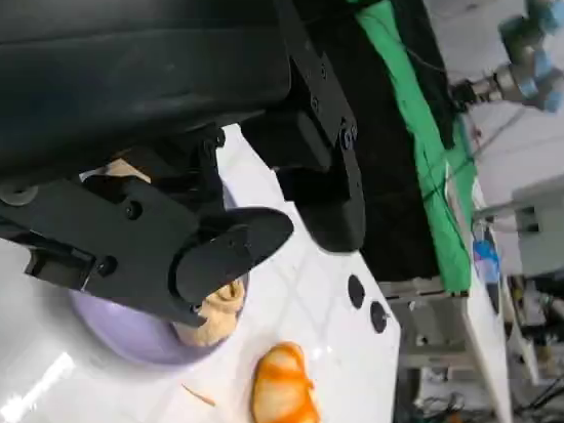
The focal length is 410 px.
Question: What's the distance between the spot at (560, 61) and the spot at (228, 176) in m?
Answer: 1.583 m

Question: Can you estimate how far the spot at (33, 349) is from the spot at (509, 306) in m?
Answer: 2.217 m

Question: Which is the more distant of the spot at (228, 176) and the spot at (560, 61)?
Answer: the spot at (560, 61)

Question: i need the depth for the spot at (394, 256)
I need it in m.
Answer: 1.027 m

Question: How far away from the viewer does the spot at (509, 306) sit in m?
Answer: 2.008 m

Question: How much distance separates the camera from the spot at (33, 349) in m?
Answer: 0.266 m

